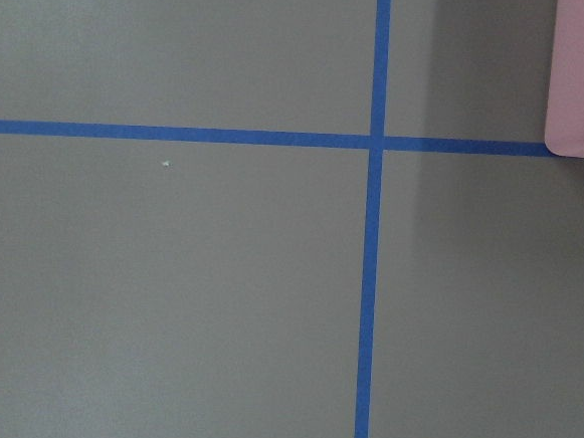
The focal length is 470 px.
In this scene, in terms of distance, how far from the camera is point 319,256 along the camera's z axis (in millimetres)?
337

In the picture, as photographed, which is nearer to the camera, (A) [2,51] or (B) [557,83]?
(B) [557,83]

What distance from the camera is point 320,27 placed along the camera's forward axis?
336mm

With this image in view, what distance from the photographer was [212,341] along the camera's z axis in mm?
340

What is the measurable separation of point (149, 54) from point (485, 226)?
271 millimetres

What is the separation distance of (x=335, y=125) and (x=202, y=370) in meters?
0.203

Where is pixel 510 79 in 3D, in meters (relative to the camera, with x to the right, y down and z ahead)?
(0.154, -0.098, 0.331)

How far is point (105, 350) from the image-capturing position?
0.343m

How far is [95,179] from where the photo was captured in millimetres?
343

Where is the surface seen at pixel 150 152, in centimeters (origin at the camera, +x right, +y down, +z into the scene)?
(-10.3, -4.8, 34.1)

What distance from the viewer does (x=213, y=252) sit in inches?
13.38

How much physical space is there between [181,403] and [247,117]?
0.705 feet

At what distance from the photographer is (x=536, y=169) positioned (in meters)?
0.331

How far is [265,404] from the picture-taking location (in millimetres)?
339

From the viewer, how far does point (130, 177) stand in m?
0.342

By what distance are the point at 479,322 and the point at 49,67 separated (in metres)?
0.362

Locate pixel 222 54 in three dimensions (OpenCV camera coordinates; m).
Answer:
(-0.050, -0.118, 0.339)

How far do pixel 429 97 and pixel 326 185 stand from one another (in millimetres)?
96

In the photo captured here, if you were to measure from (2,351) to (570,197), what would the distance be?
1.405ft
